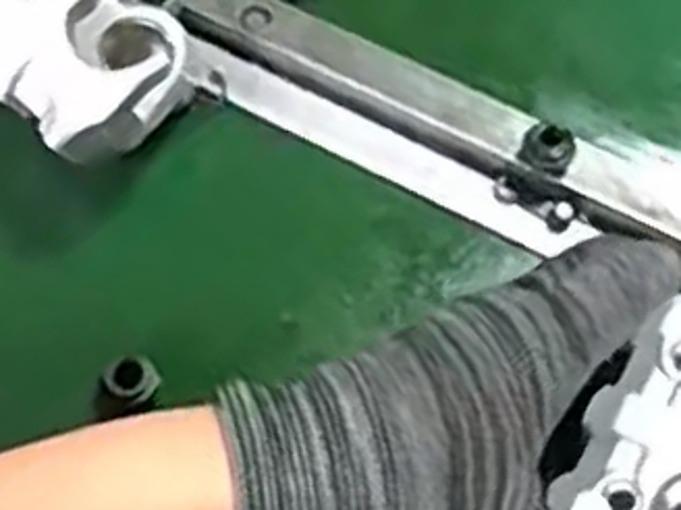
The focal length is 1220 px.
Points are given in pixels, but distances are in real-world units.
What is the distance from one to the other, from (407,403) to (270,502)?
1.60 inches

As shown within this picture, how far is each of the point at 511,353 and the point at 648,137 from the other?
0.166 meters

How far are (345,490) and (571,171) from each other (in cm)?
18.3

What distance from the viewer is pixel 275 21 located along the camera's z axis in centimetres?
45.2

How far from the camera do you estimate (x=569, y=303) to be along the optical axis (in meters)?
0.309

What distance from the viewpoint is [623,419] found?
0.304 metres

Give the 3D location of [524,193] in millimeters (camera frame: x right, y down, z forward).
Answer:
(66, -22, 431)

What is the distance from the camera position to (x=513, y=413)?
0.298 metres

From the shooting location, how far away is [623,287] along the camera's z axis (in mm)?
311

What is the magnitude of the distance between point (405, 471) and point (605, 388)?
61 millimetres

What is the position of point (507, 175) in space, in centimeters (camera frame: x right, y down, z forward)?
(6.0, -2.8, 43.1)

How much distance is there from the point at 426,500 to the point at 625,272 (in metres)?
0.079

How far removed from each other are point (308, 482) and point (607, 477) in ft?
0.248

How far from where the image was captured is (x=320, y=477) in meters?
0.287

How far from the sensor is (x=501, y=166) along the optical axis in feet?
1.407

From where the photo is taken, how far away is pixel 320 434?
0.294 meters

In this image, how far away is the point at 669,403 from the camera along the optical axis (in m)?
0.301

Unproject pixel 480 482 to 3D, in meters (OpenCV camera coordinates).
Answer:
(0.034, 0.056, 0.295)
